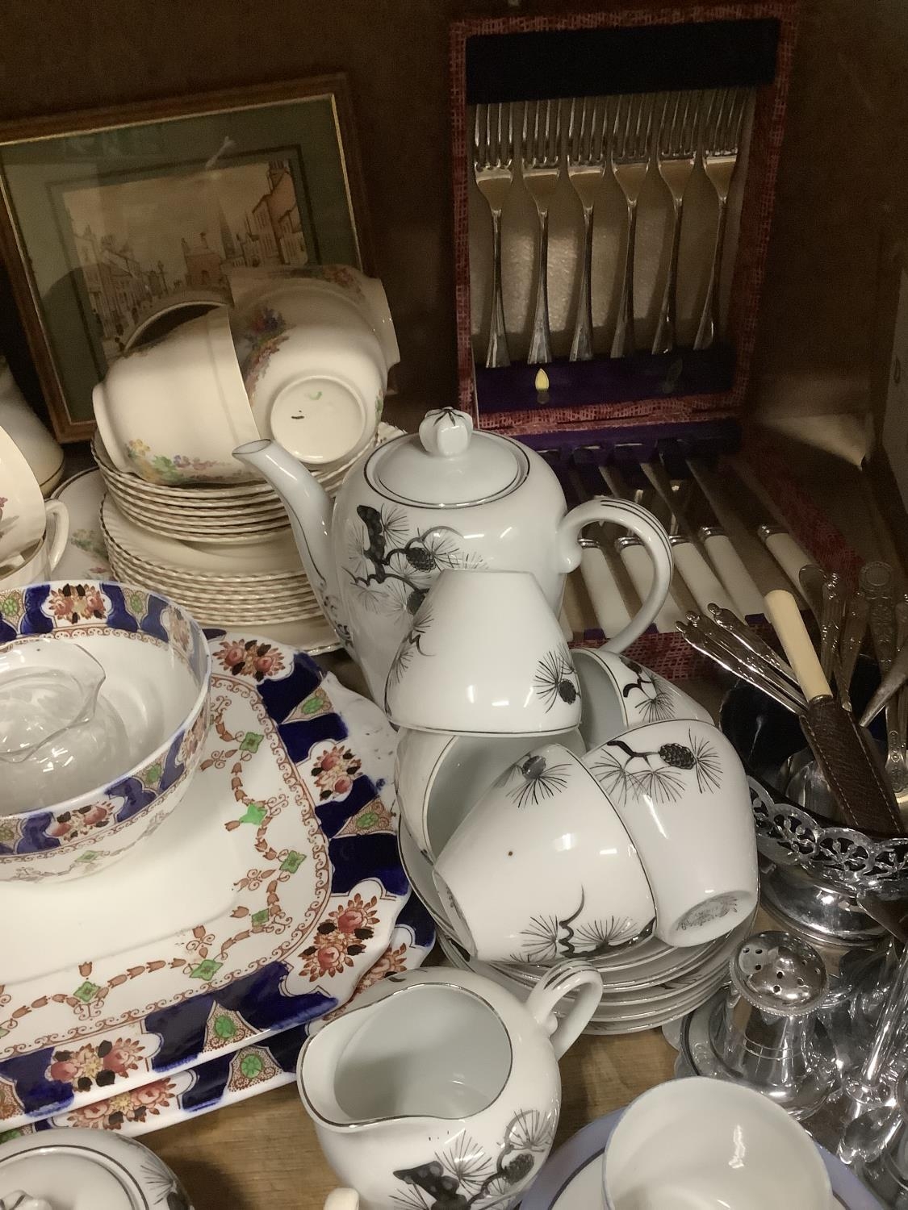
Query: length the fork at column 721, row 181 please
Result: 16.7 cm.
Query: The white teacup at column 685, row 824 — real length?
Result: 9.4 cm.
Query: Is the white teapot at column 441, row 527 farther from the camera than the fork at column 721, row 181, or is it the other way around?
Result: The fork.
